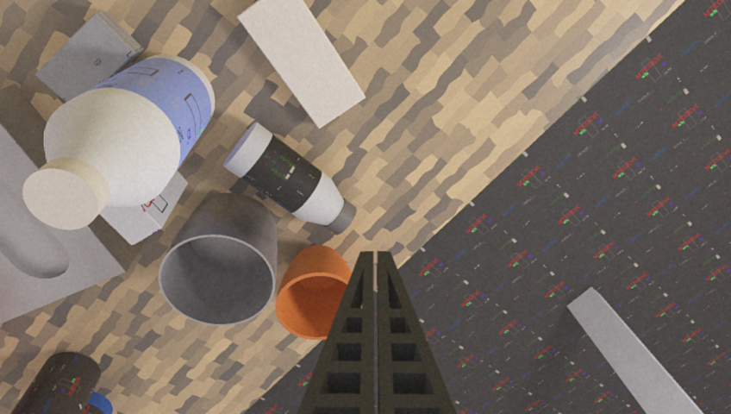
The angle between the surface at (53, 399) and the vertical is 0°.
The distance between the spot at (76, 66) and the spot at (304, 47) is 6.3 inches.
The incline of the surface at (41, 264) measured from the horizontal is 0°.
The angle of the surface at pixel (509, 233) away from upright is 90°.
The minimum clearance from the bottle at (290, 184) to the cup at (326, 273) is 0.8 inches.
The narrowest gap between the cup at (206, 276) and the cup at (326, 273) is 0.3 inches.
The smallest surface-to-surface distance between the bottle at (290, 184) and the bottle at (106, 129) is 1.1 inches.
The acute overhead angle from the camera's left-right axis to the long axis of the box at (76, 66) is 38°.
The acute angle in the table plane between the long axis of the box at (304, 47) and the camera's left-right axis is 57°.
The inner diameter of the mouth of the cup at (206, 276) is 3.2 inches.
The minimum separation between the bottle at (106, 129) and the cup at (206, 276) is 2.0 inches.
